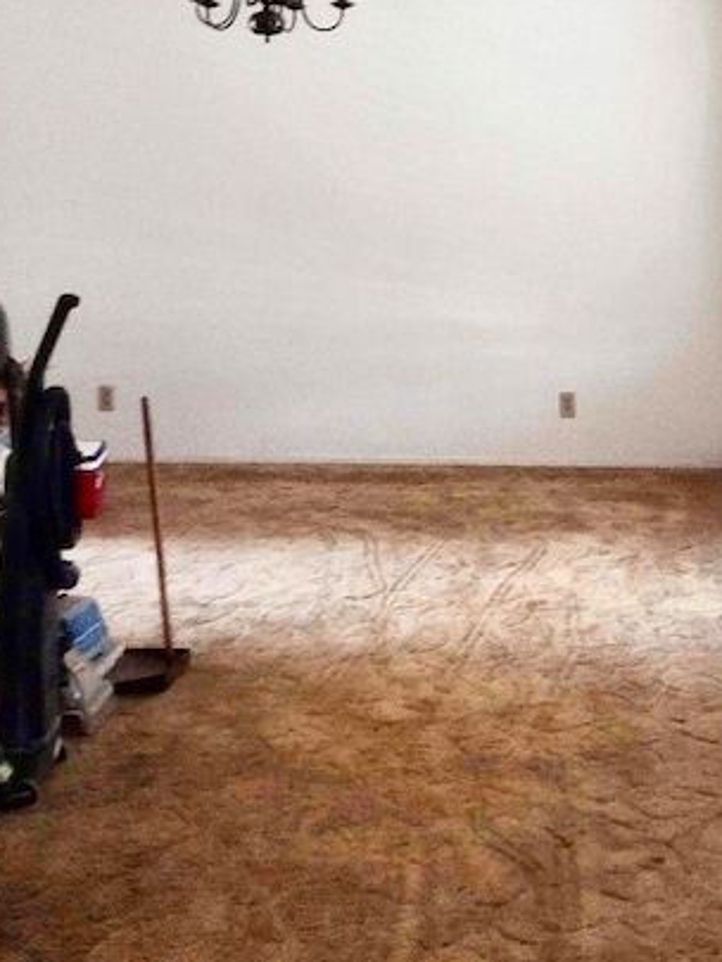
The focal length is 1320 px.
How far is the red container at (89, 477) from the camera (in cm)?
392.6
